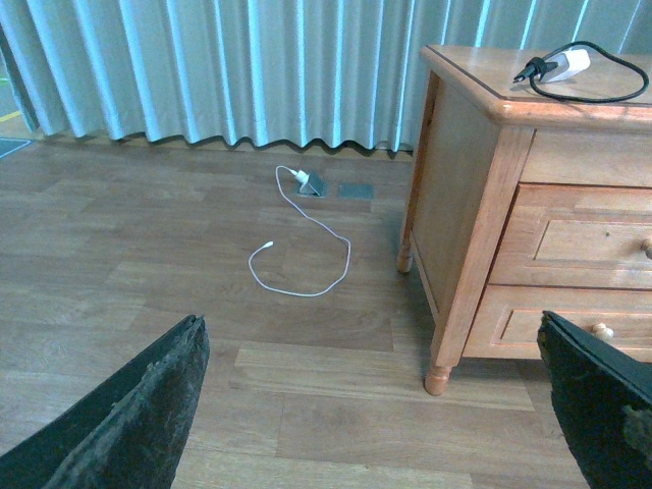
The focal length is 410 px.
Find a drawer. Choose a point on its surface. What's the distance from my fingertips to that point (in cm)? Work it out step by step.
Where the fingertips would meet: pixel (361, 335), depth: about 10.2 cm
Drawer: pixel (572, 236), depth: about 51.3 cm
Forward = object depth - fingertip depth = 51.3 - 10.2 = 41.1 cm
Right of the fingertips: about 30.5 cm
Down from the fingertips: about -3.8 cm
Total distance = sqrt(forward^2 + right^2 + down^2) = sqrt(41.1^2 + 30.5^2 + (-3.8)^2) = 51.3 cm
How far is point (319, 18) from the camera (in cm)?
146.6
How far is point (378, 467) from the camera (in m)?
0.616
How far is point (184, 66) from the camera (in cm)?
153.5
